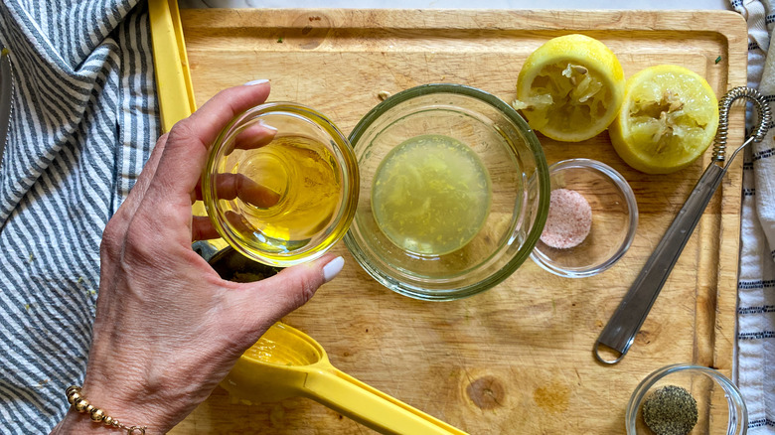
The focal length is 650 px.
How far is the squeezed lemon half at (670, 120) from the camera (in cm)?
44.7
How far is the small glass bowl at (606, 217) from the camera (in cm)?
47.2
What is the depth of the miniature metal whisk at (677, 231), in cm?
46.5
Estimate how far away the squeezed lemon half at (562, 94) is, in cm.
44.4
